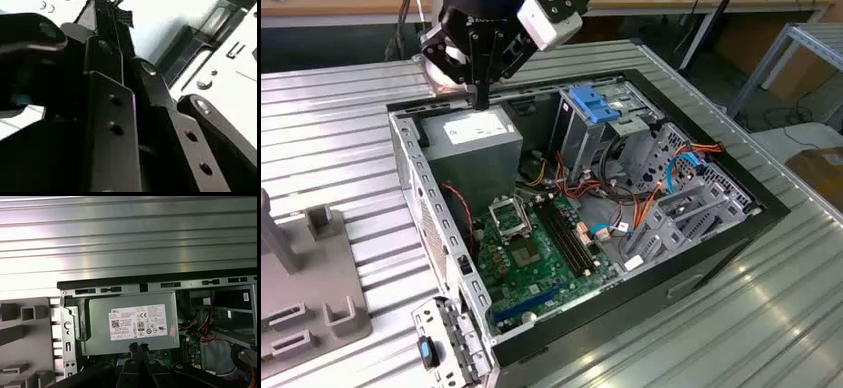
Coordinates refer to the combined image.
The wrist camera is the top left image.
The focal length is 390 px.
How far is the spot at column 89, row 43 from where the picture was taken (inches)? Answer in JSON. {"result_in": 4.6}
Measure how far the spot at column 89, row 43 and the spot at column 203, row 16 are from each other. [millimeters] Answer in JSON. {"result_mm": 116}
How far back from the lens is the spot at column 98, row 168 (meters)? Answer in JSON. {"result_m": 0.072}
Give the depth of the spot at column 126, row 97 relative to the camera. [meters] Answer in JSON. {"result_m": 0.098}
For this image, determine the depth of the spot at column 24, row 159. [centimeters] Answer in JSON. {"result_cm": 7.5}
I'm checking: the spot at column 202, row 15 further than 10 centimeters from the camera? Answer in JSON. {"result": true}
